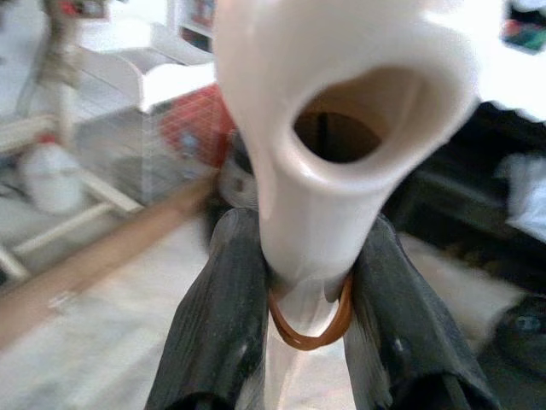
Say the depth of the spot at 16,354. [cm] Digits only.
80.0
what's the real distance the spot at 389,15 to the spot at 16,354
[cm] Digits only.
104.1
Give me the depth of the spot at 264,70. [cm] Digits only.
4.6
